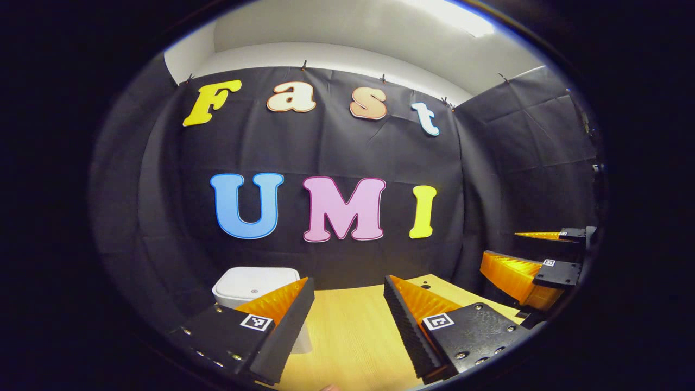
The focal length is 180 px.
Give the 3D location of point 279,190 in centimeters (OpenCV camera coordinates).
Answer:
(-28.0, -4.5, 68.1)

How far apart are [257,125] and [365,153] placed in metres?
0.524

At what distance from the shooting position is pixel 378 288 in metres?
0.793

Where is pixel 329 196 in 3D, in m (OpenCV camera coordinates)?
(-0.077, -0.017, 0.721)

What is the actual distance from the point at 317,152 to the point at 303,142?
86 millimetres

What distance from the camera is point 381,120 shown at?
796 mm

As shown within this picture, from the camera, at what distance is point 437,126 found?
33.38 inches

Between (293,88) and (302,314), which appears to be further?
(293,88)

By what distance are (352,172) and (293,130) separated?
1.129 ft

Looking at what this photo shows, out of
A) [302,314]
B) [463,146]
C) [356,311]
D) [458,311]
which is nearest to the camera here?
[458,311]

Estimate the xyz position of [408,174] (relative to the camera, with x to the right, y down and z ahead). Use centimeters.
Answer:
(29.1, -14.4, 79.4)

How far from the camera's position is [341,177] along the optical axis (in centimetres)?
73.7

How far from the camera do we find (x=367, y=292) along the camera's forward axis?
75.3cm

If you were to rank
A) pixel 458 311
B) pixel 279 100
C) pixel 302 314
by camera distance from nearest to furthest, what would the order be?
pixel 458 311
pixel 302 314
pixel 279 100

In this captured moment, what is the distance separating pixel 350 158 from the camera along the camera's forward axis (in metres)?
0.748

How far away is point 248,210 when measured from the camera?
24.98 inches

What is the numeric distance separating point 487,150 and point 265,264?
130.4cm

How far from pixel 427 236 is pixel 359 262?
1.224 ft

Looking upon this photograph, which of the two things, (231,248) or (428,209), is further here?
(428,209)

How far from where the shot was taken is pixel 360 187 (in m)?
0.744

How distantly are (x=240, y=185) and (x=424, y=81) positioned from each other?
1404 millimetres

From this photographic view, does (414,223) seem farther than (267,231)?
Yes

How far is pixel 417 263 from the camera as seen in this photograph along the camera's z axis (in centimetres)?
81.0
